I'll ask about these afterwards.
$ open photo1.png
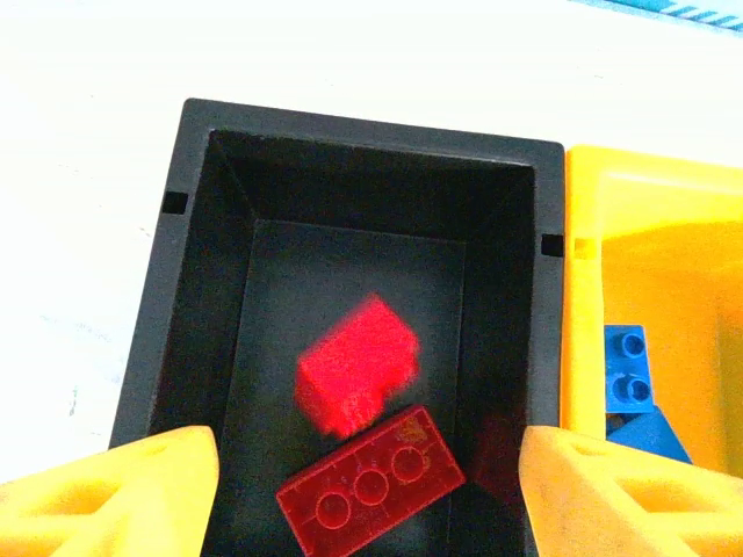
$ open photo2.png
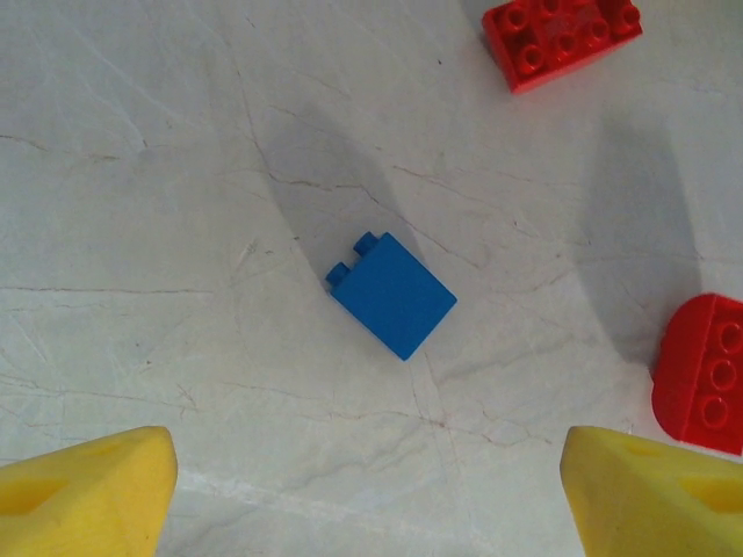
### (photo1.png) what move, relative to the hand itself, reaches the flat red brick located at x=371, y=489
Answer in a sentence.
It needs 2 mm to the right, 65 mm down and 44 mm forward.

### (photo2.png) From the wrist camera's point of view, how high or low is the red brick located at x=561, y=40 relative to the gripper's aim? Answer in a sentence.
Offset is 79 mm up.

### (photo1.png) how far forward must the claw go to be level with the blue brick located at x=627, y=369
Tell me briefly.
Looks like 67 mm.

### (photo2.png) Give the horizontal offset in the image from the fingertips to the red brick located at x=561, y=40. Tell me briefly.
77 mm to the right, more or less.

